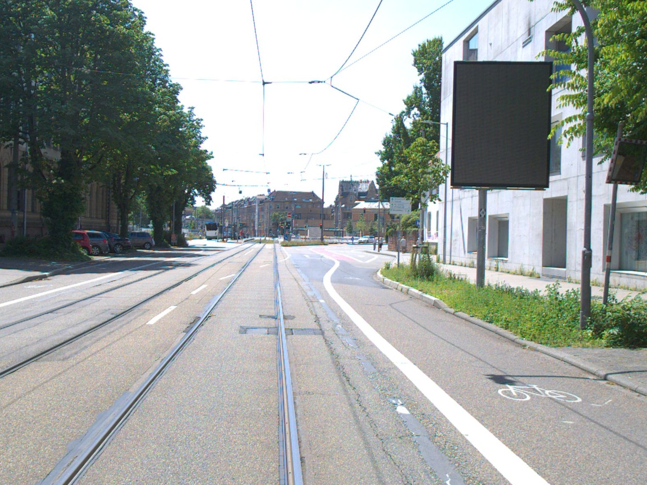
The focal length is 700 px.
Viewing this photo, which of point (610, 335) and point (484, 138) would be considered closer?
point (610, 335)

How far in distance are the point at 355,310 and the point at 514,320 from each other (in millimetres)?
3807

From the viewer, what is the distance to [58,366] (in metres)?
7.97

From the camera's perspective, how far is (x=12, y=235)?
44.3 meters

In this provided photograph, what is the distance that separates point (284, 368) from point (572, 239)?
20333 millimetres

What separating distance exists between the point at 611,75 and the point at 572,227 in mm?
12857

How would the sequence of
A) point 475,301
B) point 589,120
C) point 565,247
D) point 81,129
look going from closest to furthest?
1. point 589,120
2. point 475,301
3. point 565,247
4. point 81,129

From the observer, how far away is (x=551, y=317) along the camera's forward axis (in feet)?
40.0

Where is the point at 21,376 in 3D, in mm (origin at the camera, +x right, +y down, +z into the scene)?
(-3206, 1358, 7358)

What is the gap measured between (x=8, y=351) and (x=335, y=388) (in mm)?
4530

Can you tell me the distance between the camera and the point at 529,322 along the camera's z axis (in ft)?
40.3

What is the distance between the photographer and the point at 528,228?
30703mm

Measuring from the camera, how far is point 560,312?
12261mm

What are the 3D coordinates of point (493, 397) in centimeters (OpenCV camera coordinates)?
(171, 149, 720)

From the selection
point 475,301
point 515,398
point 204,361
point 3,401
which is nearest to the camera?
point 3,401

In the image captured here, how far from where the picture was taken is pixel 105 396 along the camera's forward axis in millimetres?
6567

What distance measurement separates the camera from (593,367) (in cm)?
924

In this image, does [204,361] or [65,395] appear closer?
[65,395]

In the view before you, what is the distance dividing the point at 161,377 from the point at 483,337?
244 inches

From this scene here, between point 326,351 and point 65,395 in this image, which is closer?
point 65,395

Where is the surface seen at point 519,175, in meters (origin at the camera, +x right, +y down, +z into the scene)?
(4.99, -1.63, 18.18)

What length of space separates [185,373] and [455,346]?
15.1 feet

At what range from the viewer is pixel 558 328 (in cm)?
1183
